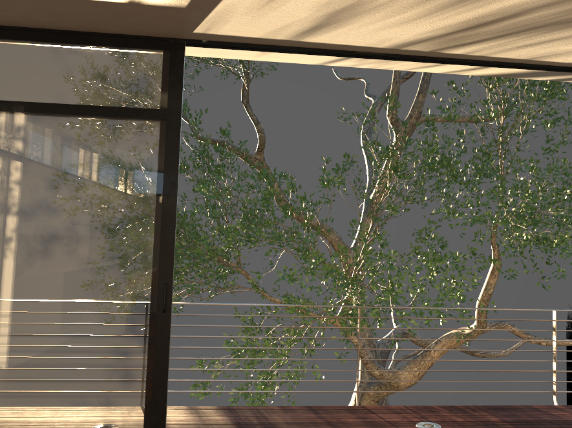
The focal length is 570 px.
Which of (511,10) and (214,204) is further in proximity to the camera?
(214,204)

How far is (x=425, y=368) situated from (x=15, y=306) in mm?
9213

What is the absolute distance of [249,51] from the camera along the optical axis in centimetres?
391

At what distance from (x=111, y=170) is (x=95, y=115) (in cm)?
35

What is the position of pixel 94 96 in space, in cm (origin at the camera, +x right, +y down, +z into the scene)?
(-114, -71, 351)

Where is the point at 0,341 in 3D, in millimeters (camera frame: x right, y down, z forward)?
(-1620, 727, 3420)

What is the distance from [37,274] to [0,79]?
46.2 inches

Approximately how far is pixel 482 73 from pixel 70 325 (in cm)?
336

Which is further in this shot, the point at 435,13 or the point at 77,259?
the point at 77,259

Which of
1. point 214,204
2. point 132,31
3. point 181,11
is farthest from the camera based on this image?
point 214,204

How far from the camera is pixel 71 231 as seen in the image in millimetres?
3465

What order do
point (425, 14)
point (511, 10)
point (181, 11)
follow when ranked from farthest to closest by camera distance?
point (181, 11) → point (425, 14) → point (511, 10)

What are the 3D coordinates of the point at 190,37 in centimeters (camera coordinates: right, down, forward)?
(-57, -107, 347)

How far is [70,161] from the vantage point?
348cm

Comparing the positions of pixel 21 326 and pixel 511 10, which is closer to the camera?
pixel 511 10

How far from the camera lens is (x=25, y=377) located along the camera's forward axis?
11.2 feet

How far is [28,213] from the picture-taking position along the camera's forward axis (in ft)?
11.3

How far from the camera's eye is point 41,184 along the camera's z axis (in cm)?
347

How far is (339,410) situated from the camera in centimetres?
434

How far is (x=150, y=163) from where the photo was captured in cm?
350

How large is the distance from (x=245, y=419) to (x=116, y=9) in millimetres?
2810

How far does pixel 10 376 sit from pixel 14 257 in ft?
2.22

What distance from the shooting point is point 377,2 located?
2.41 metres
